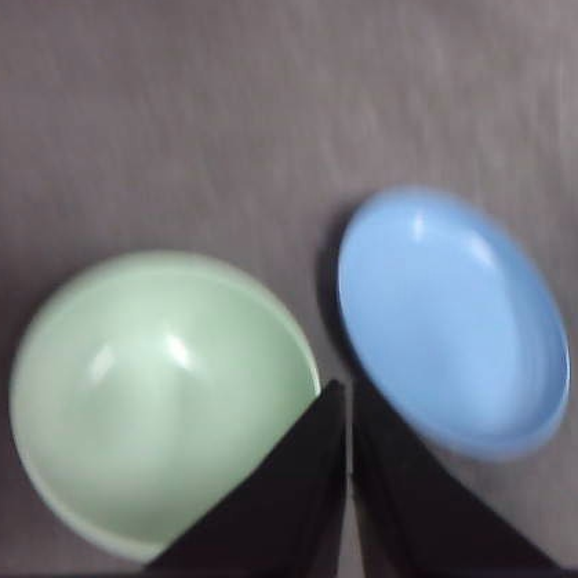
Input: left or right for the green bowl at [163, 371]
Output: Left.
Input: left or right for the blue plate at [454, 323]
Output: Right.
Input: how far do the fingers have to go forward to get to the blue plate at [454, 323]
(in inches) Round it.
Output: 13 inches.
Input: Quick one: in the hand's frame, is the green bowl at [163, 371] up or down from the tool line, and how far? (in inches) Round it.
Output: 4 inches down.
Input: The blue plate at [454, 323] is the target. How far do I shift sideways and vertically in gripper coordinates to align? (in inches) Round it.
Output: 3 inches right, 6 inches down.
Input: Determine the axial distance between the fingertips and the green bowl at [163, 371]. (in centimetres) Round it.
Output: 19 centimetres.
